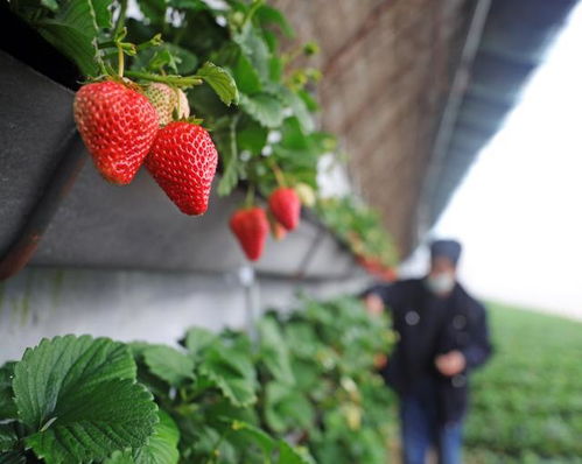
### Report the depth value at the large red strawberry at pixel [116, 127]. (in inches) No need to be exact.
15 inches

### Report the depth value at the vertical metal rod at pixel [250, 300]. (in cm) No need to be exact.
87 centimetres

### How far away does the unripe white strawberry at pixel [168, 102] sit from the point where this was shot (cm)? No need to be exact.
42 centimetres

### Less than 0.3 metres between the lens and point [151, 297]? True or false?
False

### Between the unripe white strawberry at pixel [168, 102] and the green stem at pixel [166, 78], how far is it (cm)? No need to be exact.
2 centimetres

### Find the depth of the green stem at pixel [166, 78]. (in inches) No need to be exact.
16 inches

